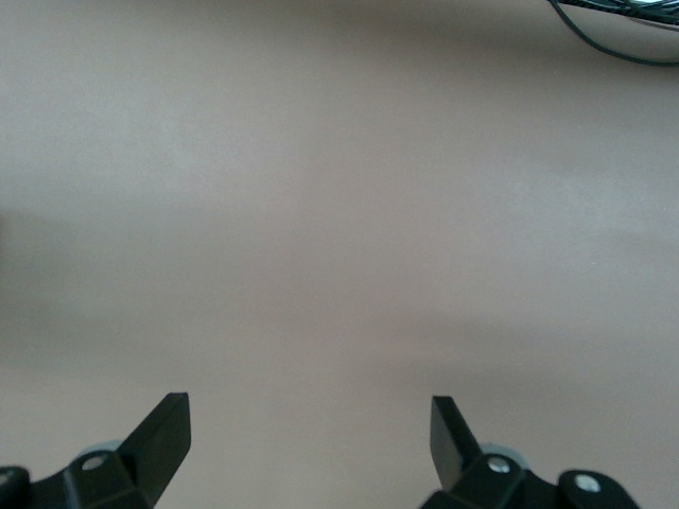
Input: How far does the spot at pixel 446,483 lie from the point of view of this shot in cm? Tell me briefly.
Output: 12.7 cm or so.
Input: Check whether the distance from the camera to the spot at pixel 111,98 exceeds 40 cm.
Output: Yes.
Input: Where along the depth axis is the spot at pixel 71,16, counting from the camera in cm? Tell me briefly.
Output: 53.4 cm or so.
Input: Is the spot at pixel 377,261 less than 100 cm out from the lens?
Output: Yes.
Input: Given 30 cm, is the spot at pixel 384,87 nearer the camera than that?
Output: No.
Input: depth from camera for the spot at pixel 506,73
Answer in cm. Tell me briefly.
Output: I'd say 55.4 cm.
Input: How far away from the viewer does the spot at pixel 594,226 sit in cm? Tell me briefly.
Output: The spot at pixel 594,226 sits about 57.5 cm away.
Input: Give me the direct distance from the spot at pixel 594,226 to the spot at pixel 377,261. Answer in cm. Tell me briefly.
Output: ~31.2 cm
